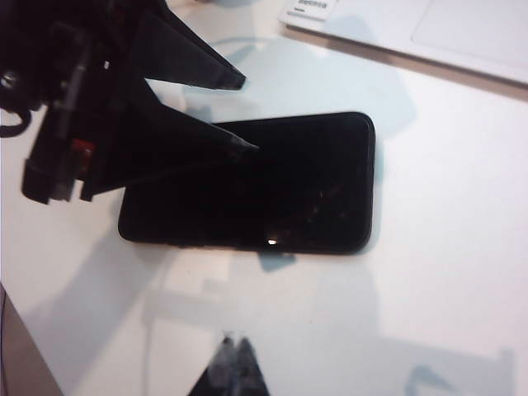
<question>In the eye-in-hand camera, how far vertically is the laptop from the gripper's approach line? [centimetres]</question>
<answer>Up 5.0 cm</answer>
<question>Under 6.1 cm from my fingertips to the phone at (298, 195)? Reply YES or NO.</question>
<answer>NO</answer>
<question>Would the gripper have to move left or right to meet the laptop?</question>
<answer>Right</answer>
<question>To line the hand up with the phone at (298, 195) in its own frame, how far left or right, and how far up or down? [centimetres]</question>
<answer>Right 2.3 cm, down 2.7 cm</answer>
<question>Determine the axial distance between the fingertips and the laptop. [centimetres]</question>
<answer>15.2 cm</answer>
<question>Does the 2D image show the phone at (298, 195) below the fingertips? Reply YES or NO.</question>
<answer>NO</answer>
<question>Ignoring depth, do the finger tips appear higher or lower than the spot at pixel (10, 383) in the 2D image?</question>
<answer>Higher</answer>
